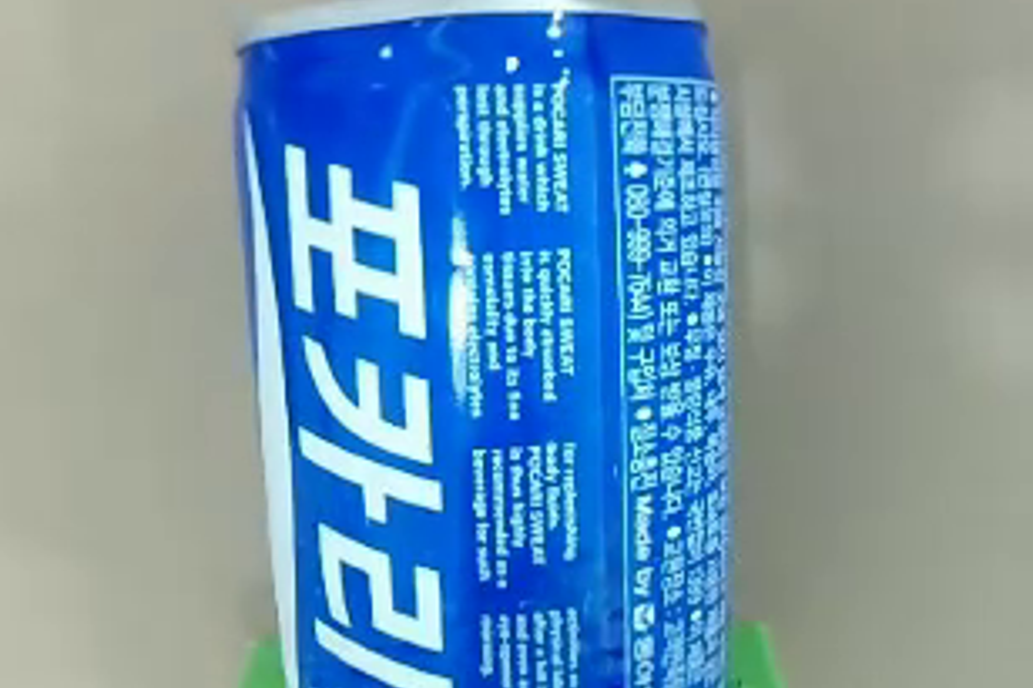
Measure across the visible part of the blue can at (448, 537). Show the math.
Actual size ≈ 4.3 cm
Edges: (270, 545), (729, 526)
Apparent size = √((729 − 270)² + (545 − 526)²) = 459 px
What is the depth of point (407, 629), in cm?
10.4
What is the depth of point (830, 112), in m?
0.143
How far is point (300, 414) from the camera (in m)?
0.105
